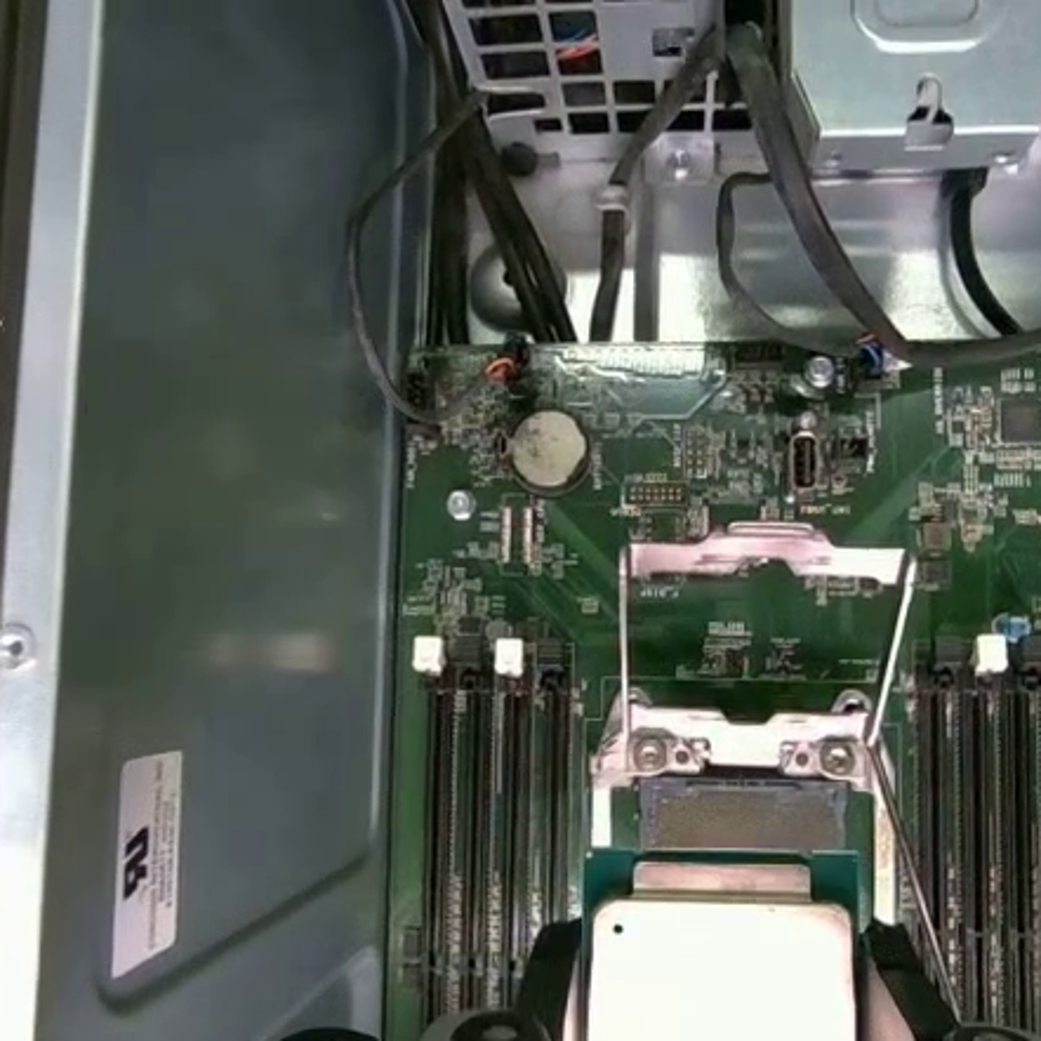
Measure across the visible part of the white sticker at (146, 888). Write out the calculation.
Physical span ≈ 3.0 cm
Edges: (143, 963), (153, 754)
Apparent span = √((153 - 143)² + (963 - 754)²) = 209 px
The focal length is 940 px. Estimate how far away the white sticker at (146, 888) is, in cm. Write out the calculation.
Distance = focal length · physical span / apparent span = 940 · 3.0 / 209 = 13.5 cm
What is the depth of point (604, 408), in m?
0.248
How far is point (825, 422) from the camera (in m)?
0.243
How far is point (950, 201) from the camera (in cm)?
25.6
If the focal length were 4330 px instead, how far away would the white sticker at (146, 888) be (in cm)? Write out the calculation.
Distance = focal length · physical span / apparent span = 4330 · 3.0 / 209 = 62.2 cm
